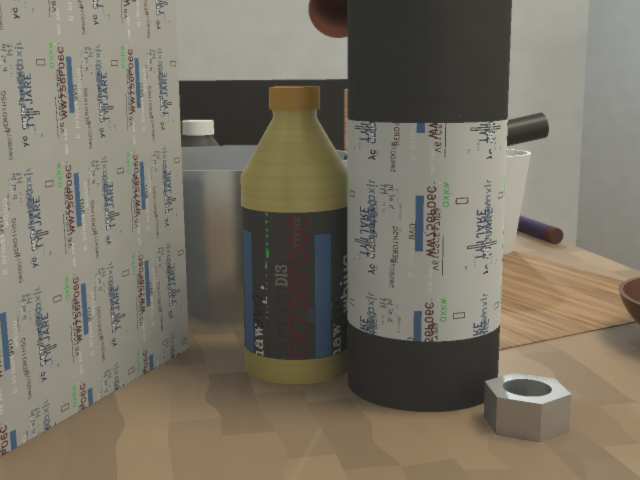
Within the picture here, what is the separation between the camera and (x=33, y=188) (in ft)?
1.359

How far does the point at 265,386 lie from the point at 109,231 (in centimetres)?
12.8

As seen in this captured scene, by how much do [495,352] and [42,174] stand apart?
0.261 m

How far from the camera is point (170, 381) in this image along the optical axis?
505 millimetres

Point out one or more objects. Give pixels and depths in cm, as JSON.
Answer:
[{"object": "nut", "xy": [525, 410], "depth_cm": 41.9}, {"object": "bottle", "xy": [295, 247], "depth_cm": 48.0}]

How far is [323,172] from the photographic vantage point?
0.480 meters

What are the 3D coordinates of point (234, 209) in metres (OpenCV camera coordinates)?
(-0.059, -0.021, 0.578)

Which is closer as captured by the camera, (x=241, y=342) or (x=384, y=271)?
(x=384, y=271)

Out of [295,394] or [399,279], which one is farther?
[295,394]

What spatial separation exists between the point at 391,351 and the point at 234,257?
0.171 metres

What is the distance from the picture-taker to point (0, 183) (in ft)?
1.291

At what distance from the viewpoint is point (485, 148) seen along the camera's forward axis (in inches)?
17.13

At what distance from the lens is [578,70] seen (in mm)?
3526

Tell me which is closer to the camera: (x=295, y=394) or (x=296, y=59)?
(x=295, y=394)

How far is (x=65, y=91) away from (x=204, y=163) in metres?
0.331

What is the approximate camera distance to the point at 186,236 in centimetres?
58.4

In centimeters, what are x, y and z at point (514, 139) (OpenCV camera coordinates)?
(16.2, -8.4, 69.9)

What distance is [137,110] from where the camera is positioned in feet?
1.608
